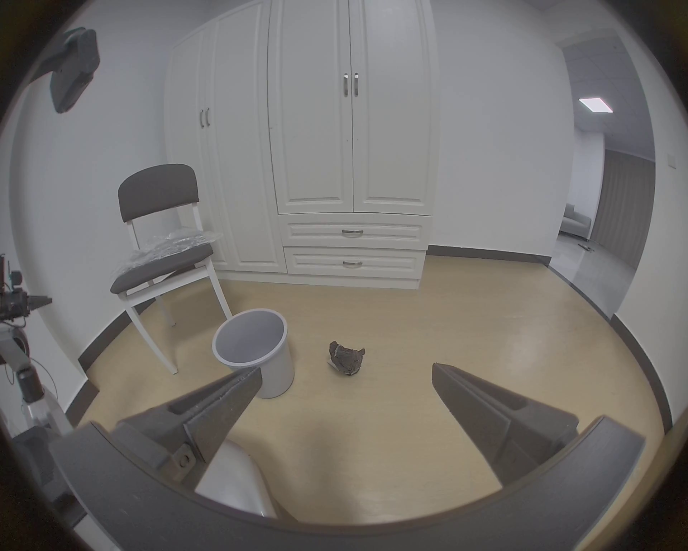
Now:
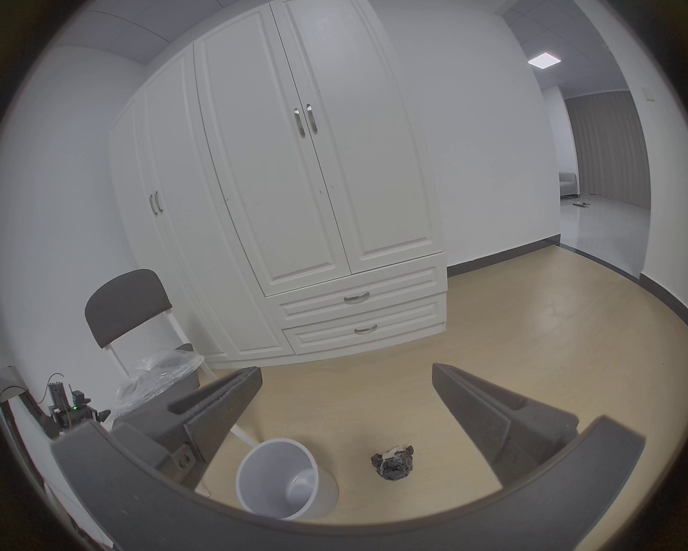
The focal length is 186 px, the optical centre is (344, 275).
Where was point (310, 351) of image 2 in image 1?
[300, 273]
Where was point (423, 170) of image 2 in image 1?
[431, 147]
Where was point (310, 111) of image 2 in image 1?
[356, 78]
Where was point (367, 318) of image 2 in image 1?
[356, 254]
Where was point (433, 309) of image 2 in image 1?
[411, 263]
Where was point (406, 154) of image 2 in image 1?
[421, 131]
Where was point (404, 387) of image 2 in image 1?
[370, 316]
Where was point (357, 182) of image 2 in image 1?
[377, 141]
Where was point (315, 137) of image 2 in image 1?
[355, 99]
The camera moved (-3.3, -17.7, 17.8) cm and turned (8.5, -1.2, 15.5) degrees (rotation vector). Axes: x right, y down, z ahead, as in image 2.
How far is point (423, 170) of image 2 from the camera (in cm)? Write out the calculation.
Match in image 1: (431, 147)
Lens distortion: too large to triangulate
Estimated depth ≈ 58.8 cm
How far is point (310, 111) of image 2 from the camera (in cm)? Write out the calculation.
Match in image 1: (356, 78)
Lens distortion: too large to triangulate
Estimated depth ≈ 51.0 cm
